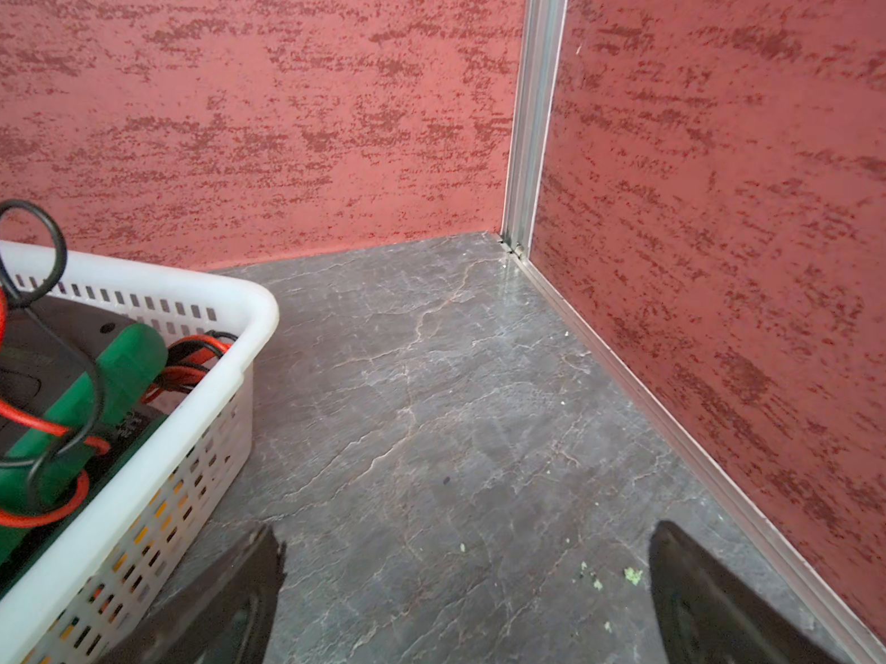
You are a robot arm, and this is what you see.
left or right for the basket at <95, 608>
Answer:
left
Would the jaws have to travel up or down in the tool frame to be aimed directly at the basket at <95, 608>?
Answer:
down
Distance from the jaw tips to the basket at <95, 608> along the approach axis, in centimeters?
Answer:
roughly 2.4 centimeters
